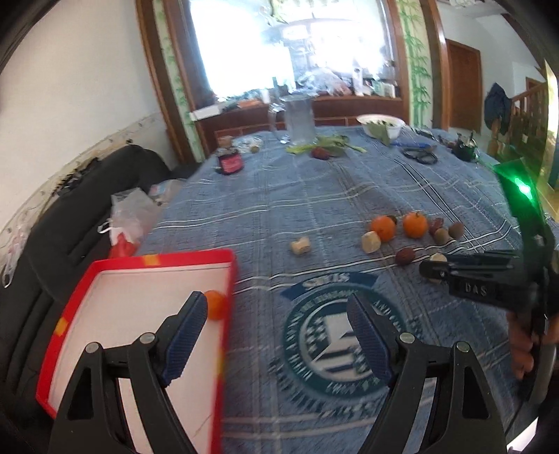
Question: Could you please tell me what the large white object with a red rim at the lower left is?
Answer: A tray

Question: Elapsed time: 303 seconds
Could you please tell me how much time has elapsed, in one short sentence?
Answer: The elapsed time is 303 seconds.

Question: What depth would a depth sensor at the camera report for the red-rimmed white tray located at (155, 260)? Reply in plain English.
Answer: Somewhere near 26.1 centimetres.

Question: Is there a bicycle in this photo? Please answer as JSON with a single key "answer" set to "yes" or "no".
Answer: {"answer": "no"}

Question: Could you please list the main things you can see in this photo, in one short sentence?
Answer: I can see a table with a patterned blue-grey cloth, a red-rimmed white tray, some small round fruit-like items, a pitcher, a white bowl, a window and black gripper fingers.

